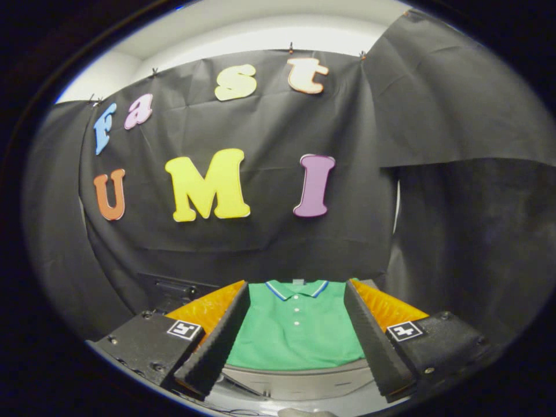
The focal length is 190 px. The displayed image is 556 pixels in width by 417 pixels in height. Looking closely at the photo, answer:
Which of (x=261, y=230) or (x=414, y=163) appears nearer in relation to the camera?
(x=414, y=163)

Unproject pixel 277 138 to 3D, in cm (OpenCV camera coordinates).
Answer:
(-0.8, -31.5, 68.5)

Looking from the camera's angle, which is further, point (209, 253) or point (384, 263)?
point (209, 253)

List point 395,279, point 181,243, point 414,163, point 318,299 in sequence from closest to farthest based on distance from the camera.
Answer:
point 318,299 < point 414,163 < point 395,279 < point 181,243

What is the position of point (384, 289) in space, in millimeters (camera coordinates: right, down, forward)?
(480, 436, 684)

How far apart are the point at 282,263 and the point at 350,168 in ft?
1.804

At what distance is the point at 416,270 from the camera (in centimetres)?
54.2

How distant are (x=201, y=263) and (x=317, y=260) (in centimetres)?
54.1

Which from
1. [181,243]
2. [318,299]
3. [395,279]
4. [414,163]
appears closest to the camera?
[318,299]

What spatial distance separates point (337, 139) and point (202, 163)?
56.1 cm

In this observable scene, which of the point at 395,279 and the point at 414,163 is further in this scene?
the point at 395,279

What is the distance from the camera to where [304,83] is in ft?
2.069

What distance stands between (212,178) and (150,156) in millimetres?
379

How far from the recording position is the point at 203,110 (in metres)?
0.662

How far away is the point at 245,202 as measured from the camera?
736mm

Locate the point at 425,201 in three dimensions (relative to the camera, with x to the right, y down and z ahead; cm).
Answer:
(49.6, -2.8, 48.4)

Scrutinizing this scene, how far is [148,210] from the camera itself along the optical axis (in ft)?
2.450

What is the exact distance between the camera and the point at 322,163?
2.315ft

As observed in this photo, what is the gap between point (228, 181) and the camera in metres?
0.717

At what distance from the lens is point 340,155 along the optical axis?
0.700 m

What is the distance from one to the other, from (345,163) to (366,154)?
9.9 centimetres

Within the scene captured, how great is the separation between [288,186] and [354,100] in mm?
538

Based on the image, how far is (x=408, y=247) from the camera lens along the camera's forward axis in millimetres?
603
